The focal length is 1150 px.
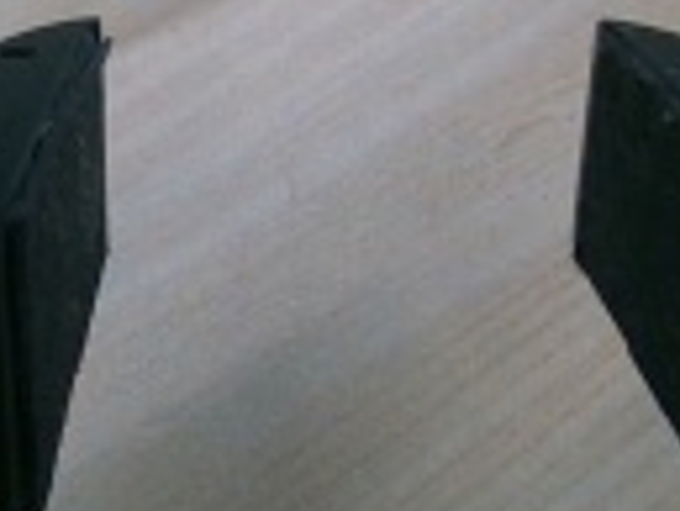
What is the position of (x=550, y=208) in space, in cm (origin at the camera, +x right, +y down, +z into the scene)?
(2.7, -0.6, 14.9)

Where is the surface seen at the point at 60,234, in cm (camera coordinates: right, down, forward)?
(-2.2, -0.2, 8.7)

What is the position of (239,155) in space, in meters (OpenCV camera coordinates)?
(-0.013, -0.013, 0.146)

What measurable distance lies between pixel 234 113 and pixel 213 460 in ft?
0.149

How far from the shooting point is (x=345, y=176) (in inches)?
5.79

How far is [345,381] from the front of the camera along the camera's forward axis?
0.444 ft

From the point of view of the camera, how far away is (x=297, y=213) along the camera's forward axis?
14.4 centimetres

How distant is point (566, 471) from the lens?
134 mm

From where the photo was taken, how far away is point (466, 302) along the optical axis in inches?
5.57

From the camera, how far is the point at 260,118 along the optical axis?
14.9cm

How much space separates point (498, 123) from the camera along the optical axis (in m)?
0.153

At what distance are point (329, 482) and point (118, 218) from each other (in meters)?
0.040

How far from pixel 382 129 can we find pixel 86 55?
5.9 centimetres

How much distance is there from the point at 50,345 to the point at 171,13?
8.2cm

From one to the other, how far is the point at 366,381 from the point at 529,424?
0.063 feet

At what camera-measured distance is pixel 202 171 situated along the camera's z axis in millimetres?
145

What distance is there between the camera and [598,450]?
5.35 inches

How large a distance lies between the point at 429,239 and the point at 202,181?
0.096 ft
